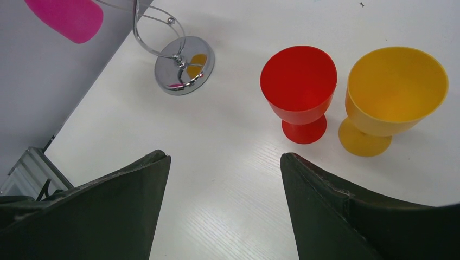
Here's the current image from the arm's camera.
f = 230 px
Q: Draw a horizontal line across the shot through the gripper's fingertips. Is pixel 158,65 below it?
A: No
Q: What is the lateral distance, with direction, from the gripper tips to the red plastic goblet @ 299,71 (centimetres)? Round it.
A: Right by 9 centimetres
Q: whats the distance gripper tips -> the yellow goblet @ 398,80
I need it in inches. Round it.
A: 9 inches
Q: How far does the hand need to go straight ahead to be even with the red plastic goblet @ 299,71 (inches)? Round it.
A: 6 inches
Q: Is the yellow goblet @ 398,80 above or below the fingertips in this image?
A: Above
